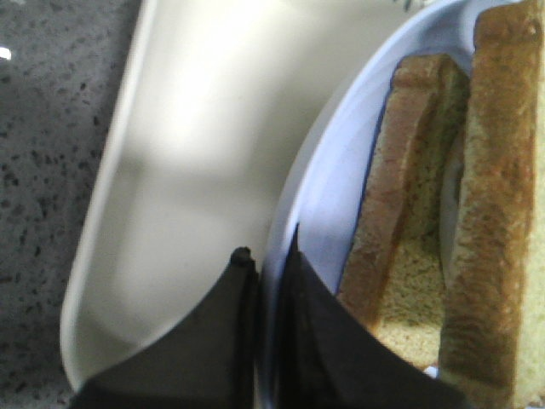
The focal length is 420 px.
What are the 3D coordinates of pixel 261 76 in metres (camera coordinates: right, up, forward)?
(-0.005, 0.042, 0.162)

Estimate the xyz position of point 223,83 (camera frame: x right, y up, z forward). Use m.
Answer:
(-0.018, 0.037, 0.152)

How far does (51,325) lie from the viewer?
121 mm

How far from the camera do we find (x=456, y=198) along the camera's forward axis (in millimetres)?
147

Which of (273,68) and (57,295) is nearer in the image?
(57,295)

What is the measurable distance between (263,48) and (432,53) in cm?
6.4

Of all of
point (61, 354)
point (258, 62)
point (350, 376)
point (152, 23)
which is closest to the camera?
point (350, 376)

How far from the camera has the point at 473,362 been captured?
113mm

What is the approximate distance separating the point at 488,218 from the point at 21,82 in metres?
0.132

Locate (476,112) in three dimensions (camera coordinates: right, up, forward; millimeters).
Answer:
(63, 23, 130)

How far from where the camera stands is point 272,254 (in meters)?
0.109

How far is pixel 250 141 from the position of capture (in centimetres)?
16.0

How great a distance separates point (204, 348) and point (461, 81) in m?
0.129

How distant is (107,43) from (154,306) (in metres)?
0.084

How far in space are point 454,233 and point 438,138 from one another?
1.34 inches

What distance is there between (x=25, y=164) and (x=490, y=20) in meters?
0.144

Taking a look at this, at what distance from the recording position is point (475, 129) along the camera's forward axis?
128mm

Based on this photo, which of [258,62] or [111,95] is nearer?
[111,95]

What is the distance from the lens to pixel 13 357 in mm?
115

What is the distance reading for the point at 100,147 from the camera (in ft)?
0.419

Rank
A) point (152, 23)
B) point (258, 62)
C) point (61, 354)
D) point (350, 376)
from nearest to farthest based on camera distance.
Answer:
point (350, 376)
point (61, 354)
point (152, 23)
point (258, 62)

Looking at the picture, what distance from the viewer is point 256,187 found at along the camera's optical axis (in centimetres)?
16.3

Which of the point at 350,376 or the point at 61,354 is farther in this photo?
the point at 61,354
